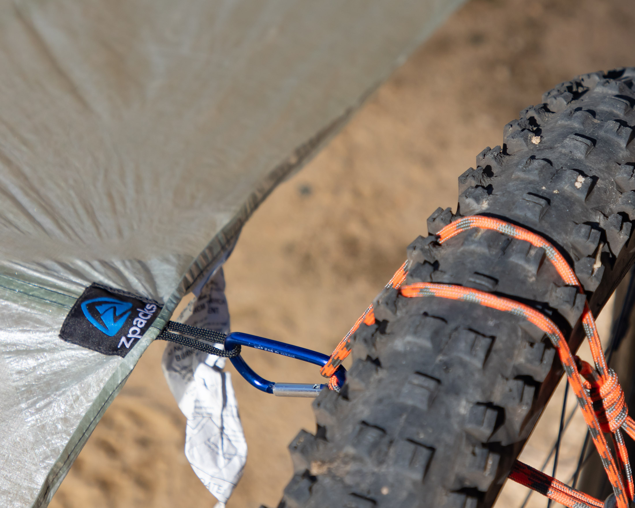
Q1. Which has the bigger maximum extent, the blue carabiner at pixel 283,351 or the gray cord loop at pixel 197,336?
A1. The blue carabiner

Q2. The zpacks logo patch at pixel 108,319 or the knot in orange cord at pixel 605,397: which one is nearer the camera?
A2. The knot in orange cord

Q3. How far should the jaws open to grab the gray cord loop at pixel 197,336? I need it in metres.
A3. Around 0.010 meters

